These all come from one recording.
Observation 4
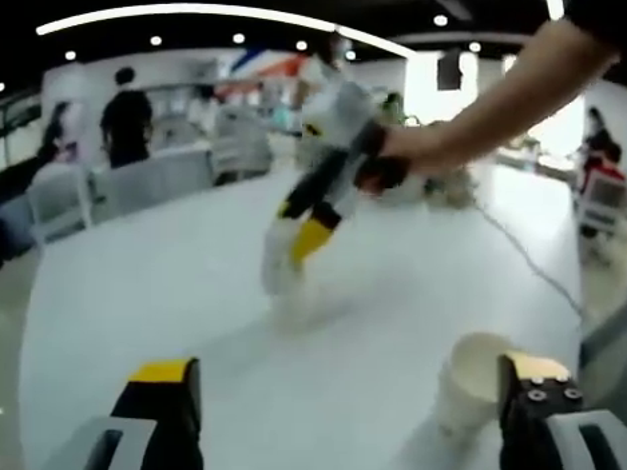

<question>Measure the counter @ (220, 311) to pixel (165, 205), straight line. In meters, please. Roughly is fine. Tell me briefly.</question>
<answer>Estimated: 0.7 m.</answer>
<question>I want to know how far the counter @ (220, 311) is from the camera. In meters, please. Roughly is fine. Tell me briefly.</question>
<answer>Somewhere near 0.4 m.</answer>
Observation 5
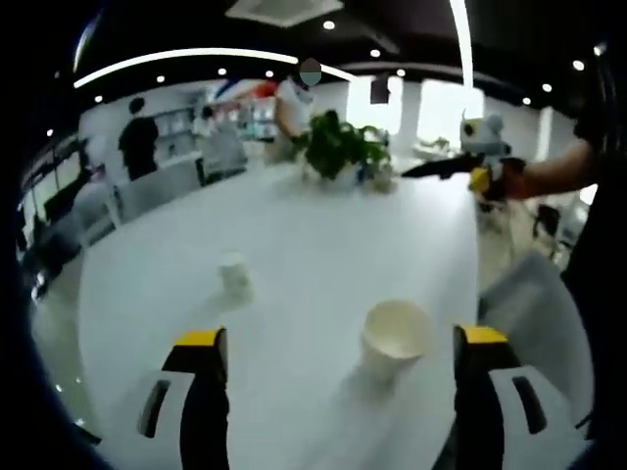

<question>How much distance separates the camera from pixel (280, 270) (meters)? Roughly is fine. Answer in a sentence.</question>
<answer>I'd say 0.4 m.</answer>
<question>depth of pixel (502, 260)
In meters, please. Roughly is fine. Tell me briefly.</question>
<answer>Estimated at 1.8 m.</answer>
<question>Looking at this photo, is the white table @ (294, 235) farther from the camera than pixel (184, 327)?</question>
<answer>yes</answer>
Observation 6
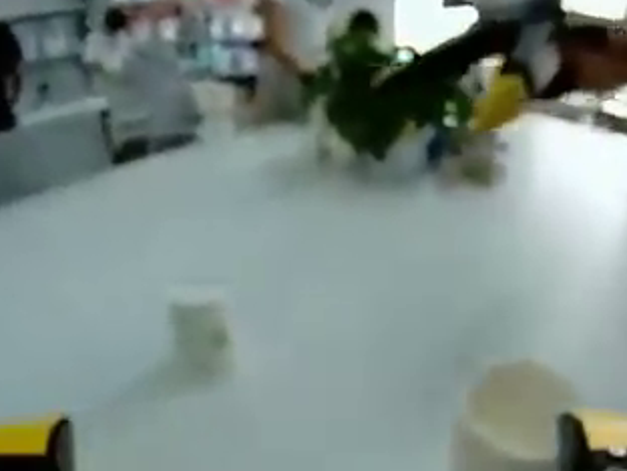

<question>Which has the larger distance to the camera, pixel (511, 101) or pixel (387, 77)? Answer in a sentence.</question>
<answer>The more distant is pixel (387, 77).</answer>
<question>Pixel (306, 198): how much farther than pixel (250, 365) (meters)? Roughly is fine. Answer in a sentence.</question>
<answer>My estimate is 0.4 m.</answer>
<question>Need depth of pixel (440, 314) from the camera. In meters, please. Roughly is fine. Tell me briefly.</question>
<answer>Depth: 0.5 m.</answer>
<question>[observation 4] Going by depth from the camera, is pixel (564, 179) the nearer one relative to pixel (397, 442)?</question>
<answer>no</answer>
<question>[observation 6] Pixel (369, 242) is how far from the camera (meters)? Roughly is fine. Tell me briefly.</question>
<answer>About 0.6 m from the camera.</answer>
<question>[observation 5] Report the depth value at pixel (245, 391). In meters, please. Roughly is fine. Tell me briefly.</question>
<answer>About 0.2 m from the camera.</answer>
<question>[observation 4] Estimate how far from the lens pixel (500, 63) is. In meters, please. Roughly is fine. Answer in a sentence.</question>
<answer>I'd estimate 3.6 m.</answer>
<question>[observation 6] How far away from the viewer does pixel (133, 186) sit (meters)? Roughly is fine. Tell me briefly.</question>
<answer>Depth: 0.9 m.</answer>
